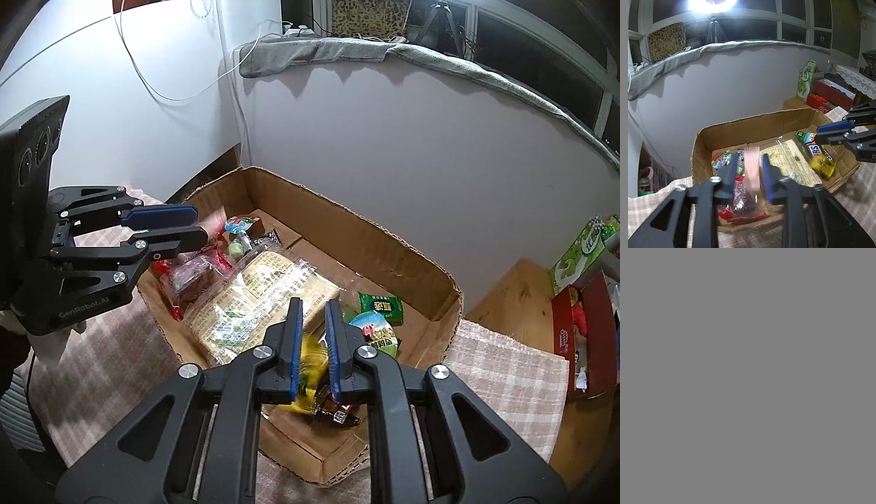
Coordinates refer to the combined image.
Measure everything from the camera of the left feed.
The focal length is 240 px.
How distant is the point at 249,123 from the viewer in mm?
655

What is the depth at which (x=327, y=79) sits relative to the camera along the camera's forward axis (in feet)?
1.51

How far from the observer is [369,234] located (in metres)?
0.20

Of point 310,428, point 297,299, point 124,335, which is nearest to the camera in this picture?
point 297,299

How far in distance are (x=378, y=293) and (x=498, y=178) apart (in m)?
0.47

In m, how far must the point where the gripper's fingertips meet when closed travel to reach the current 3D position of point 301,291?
0.05

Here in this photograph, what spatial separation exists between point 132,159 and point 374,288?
0.56 meters

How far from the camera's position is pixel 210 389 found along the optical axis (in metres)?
0.06

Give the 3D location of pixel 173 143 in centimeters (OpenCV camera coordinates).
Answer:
(-35.0, -26.2, 50.0)

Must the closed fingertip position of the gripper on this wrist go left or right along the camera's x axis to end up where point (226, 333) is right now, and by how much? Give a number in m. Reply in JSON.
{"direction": "left", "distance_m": 0.064}

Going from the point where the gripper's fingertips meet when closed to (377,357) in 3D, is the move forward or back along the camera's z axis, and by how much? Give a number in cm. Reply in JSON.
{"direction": "back", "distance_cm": 5.5}

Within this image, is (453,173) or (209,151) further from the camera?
(209,151)

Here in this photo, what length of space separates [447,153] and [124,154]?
730mm

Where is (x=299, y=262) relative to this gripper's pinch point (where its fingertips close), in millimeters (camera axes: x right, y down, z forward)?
(-10, -23, 62)

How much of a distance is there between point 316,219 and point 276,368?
0.17 metres

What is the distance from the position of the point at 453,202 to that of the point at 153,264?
62.7cm

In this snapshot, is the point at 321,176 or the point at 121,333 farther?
the point at 321,176

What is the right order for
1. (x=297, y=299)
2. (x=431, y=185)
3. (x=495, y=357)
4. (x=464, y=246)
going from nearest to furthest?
(x=297, y=299), (x=495, y=357), (x=431, y=185), (x=464, y=246)

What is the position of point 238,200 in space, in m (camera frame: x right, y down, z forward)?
(-0.087, -0.054, 0.272)

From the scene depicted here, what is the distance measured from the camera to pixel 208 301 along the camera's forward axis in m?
0.18

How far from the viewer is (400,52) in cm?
33.5

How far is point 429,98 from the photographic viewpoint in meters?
0.39

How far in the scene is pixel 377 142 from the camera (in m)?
0.52

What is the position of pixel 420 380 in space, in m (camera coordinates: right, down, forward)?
(0.038, 0.046, 0.066)

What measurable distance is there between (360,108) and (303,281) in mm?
472

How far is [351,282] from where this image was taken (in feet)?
0.73
